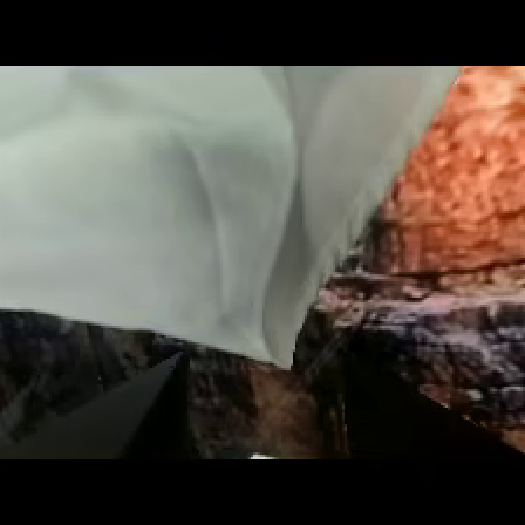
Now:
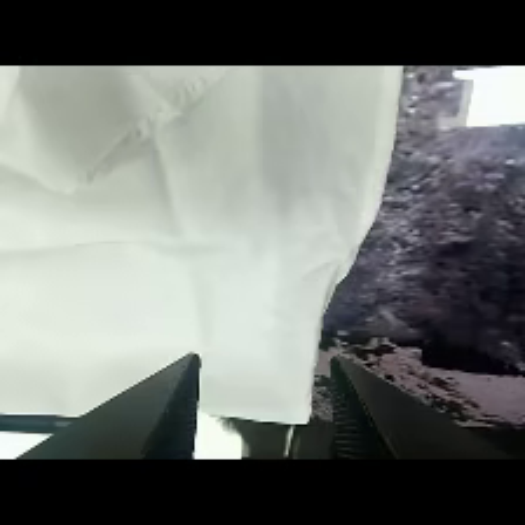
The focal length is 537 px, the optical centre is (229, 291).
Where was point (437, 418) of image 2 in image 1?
on the gripper
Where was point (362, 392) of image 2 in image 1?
on the gripper
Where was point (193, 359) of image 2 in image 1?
on the gripper
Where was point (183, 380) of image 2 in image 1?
on the gripper
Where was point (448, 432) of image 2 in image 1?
on the gripper
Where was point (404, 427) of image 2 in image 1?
on the gripper
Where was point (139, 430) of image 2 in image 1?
on the gripper
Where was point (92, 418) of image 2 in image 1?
on the gripper
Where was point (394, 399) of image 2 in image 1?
on the gripper
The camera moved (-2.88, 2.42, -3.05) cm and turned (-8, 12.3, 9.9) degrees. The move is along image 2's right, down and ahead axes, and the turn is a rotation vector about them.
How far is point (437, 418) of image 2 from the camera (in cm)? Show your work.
Match in image 1: it moves with the camera, so can't triangulate
Depth by eye: about 12.1 cm
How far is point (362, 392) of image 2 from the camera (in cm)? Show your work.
Match in image 1: it moves with the camera, so can't triangulate
Depth by eye: about 13.9 cm
